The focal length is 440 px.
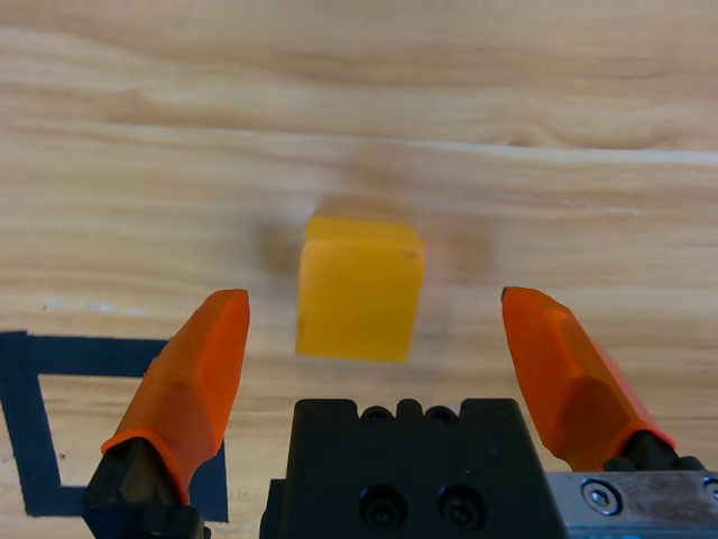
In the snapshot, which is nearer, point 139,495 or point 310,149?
point 139,495

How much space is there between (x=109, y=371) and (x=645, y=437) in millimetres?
200

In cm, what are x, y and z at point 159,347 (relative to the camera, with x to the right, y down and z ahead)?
(-8.7, 3.0, 19.0)

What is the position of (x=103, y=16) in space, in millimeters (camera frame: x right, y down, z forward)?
(-88, -90, 149)

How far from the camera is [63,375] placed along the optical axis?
0.640 ft

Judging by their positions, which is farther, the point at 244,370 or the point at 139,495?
the point at 244,370

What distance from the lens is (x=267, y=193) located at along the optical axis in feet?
0.55

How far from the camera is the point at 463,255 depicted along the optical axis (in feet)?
0.58

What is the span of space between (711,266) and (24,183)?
27.5cm

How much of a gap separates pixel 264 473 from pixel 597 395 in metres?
0.17

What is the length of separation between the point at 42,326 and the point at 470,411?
0.622 ft

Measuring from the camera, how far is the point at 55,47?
152mm

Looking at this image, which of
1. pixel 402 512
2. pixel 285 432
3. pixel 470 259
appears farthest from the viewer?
pixel 285 432

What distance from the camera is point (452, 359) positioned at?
19.2 cm

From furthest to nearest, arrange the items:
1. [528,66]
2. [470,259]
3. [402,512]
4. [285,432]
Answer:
[285,432] > [470,259] > [528,66] > [402,512]

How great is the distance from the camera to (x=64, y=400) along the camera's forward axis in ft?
0.65

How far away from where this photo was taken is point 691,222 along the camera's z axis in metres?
0.17

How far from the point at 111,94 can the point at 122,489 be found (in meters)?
0.14

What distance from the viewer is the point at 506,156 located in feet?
0.54

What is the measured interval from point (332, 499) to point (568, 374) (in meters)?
0.07

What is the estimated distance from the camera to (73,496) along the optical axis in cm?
21.7

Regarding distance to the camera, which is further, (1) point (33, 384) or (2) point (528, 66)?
(1) point (33, 384)

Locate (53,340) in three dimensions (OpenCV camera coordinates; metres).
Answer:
(-0.133, 0.027, 0.189)
